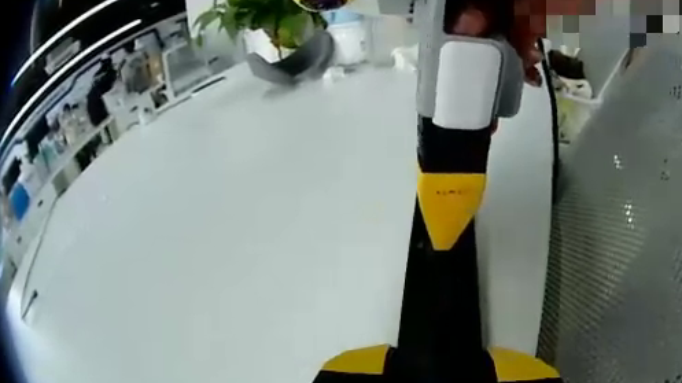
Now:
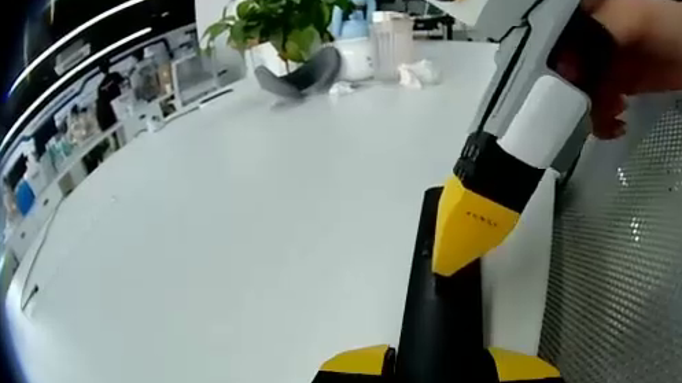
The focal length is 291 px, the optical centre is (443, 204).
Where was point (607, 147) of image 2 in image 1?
[605, 134]
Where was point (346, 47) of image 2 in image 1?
[339, 31]
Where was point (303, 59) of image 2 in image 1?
[296, 45]
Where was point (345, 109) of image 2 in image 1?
[339, 94]
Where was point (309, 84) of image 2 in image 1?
[302, 70]
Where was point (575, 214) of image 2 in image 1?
[573, 202]
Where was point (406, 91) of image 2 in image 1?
[401, 75]
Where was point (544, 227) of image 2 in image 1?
[541, 215]
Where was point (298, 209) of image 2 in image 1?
[293, 199]
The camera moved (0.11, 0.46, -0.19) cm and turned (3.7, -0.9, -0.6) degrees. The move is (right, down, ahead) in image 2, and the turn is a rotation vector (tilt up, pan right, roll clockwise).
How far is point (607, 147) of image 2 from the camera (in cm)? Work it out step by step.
In image 1: (605, 134)
Lens distortion: too large to triangulate
Estimated depth ≈ 19.8 cm
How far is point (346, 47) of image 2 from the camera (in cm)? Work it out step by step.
In image 1: (339, 31)
Lens distortion: too large to triangulate
Estimated depth ≈ 49.7 cm
